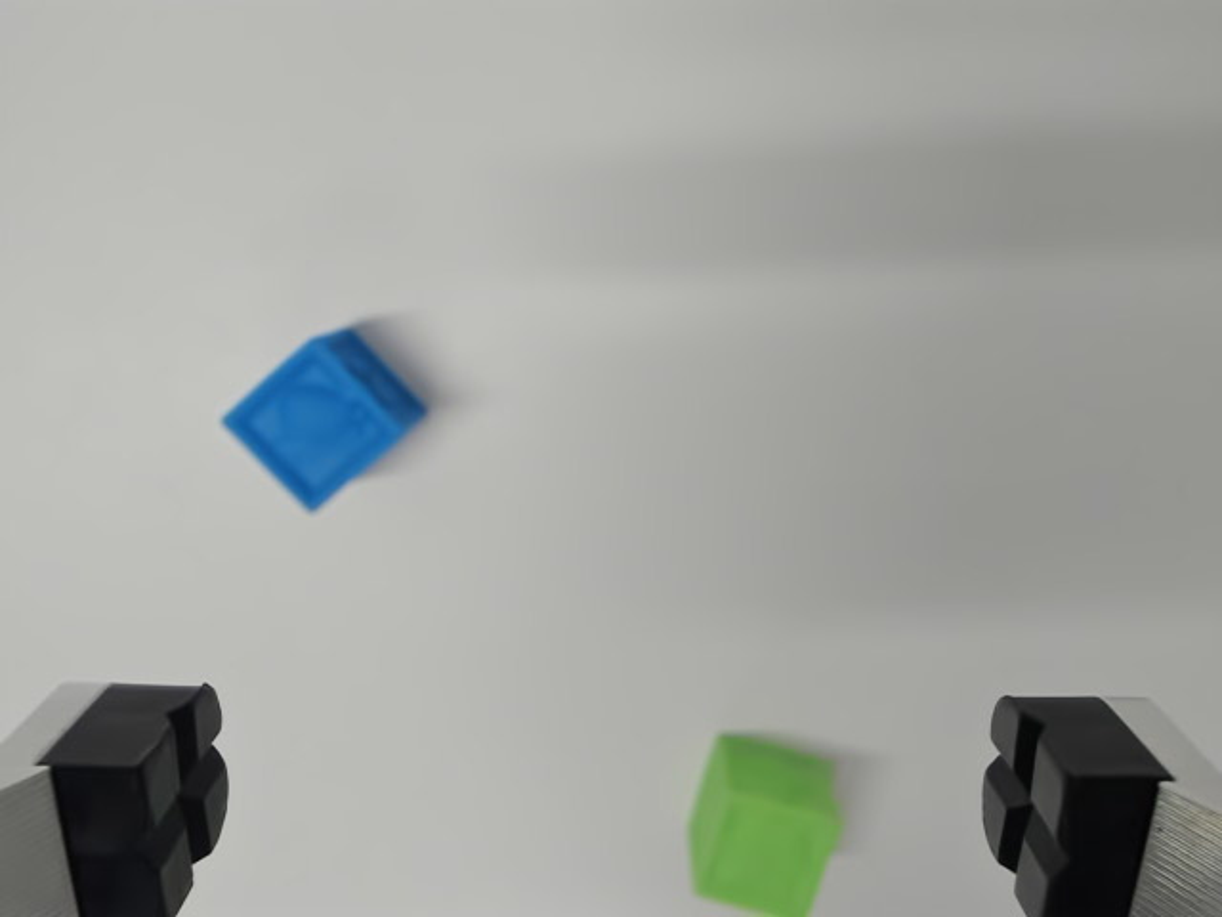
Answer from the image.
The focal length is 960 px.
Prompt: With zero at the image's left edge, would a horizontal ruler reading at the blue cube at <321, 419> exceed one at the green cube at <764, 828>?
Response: no

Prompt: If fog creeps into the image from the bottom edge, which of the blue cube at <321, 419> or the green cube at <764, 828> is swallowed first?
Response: the green cube

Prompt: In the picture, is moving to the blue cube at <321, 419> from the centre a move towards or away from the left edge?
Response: towards

